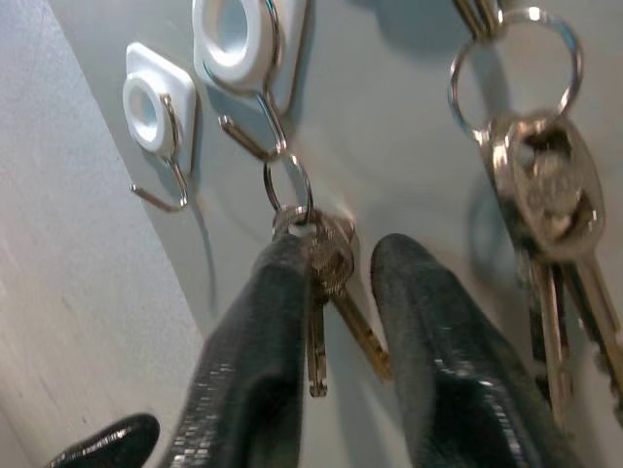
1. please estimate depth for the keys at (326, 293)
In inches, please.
4.5 in.
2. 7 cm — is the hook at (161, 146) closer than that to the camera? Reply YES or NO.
NO.
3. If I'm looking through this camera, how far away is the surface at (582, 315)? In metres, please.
0.069 m.
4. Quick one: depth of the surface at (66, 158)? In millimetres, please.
242 mm.
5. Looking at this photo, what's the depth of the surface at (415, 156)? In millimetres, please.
92 mm.
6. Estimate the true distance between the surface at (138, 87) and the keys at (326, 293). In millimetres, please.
107 mm.
